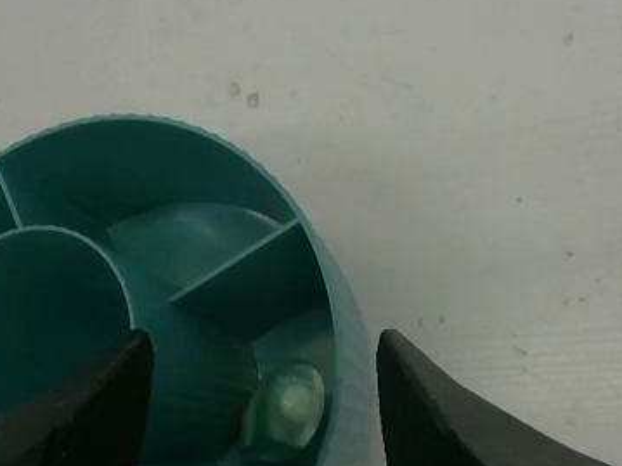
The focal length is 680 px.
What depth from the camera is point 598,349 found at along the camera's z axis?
237 mm

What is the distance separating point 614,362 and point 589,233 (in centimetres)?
4.8

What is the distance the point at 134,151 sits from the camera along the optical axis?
212 mm

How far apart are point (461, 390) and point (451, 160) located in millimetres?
174

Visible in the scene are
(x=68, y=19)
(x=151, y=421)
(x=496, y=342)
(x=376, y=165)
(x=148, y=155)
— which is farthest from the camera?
(x=68, y=19)

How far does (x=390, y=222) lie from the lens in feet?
0.888

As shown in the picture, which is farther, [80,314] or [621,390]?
[621,390]

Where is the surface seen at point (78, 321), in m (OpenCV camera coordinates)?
(-0.072, 0.028, 0.207)

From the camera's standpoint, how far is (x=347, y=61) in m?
0.299

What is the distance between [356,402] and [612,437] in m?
0.105

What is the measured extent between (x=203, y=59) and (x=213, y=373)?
0.580ft

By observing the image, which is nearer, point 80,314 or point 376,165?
point 80,314

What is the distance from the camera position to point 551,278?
24.9cm

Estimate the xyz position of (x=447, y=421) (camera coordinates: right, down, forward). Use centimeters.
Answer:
(1.9, 2.7, 9.5)

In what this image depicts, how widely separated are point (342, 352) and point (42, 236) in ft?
0.262

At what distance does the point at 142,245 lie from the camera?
252 millimetres

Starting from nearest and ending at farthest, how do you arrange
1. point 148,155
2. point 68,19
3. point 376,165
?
1. point 148,155
2. point 376,165
3. point 68,19

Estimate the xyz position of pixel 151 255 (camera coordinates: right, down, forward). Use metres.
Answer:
(-0.060, 0.009, 0.251)

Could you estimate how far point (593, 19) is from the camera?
0.910 feet

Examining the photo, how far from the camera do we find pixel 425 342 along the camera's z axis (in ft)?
0.828

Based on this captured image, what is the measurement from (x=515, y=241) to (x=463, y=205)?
0.080ft

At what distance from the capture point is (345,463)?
0.193 meters

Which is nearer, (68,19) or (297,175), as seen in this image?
(297,175)
